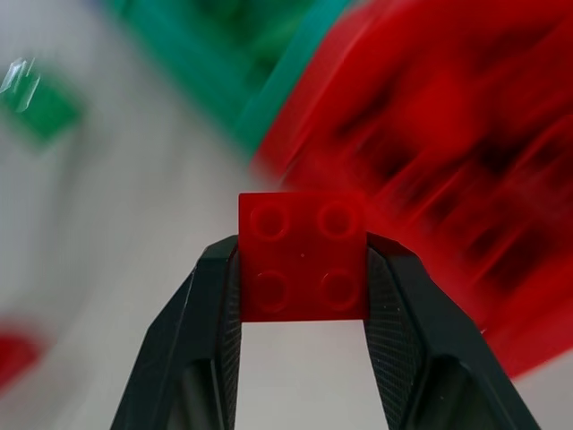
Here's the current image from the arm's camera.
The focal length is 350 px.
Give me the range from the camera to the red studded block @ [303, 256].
3.4 inches
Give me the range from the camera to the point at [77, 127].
7.7 inches
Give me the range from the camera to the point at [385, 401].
2.9 inches
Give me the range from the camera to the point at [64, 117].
7.1 inches
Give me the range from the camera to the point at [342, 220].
3.4 inches
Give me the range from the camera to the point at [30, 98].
7.1 inches
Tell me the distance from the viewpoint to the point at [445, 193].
5.8 inches
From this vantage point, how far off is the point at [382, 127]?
6.1 inches
